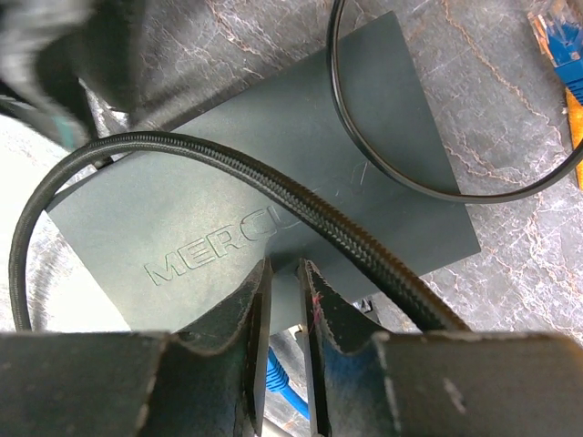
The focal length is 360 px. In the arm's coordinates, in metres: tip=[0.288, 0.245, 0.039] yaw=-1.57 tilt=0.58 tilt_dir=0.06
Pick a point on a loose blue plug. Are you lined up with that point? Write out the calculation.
Loose blue plug: pixel (558, 36)
Spot straight below the gripper: (285, 264)
Offset right in the image ≈ 0.109 m
Offset up in the image ≈ 0.091 m
Image right, in the arm's axes = (cos(yaw), sin(yaw)) = (cos(-1.57), sin(-1.57)) = (0.001, -1.000)
Image up, in the arm's axes = (-sin(yaw), cos(yaw)) = (1.000, 0.001)
Move = offset right × image right + offset up × image up = 0.109 × (0.001, -1.000) + 0.091 × (1.000, 0.001) = (0.091, -0.109) m
New position = tip + move = (0.288, 0.245) + (0.091, -0.109) = (0.379, 0.136) m
Length of the move = √(0.091² + (-0.109)²) = 0.142 m
Lined up (within 0.02 m)? 0.142 ≥ 0.02, so no
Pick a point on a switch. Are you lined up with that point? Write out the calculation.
Switch: pixel (228, 210)
Spot straight below the gripper: (285, 264)
Offset right in the image ≈ -0.024 m
Offset up in the image ≈ 0.024 m
Image right, in the arm's axes = (cos(yaw), sin(yaw)) = (cos(-1.57), sin(-1.57)) = (0.001, -1.000)
Image up, in the arm's axes = (-sin(yaw), cos(yaw)) = (1.000, 0.001)
Move = offset right × image right + offset up × image up = -0.024 × (0.001, -1.000) + 0.024 × (1.000, 0.001) = (0.024, 0.024) m
New position = tip + move = (0.288, 0.245) + (0.024, 0.024) = (0.312, 0.269) m
Length of the move = √(0.024² + 0.024²) = 0.034 m
Lined up (within 0.02 m)? 0.034 ≥ 0.02, so no
